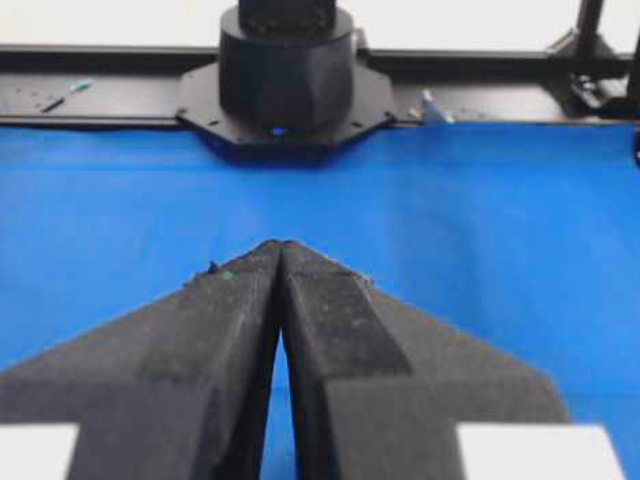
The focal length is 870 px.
Q: what is distance of the black frame rail at pixel 52,80 to the camera
A: 35.2 inches
Q: Compare the depth of pixel 22,119 and pixel 598,19. Which is farther?
A: pixel 598,19
Q: I'd like the distance from the camera to pixel 425,192.
A: 28.7 inches
Q: Find the distance between pixel 443,85 and the camera.
A: 35.9 inches
Q: Compute the depth of pixel 379,168 in camera coordinates.
A: 29.9 inches
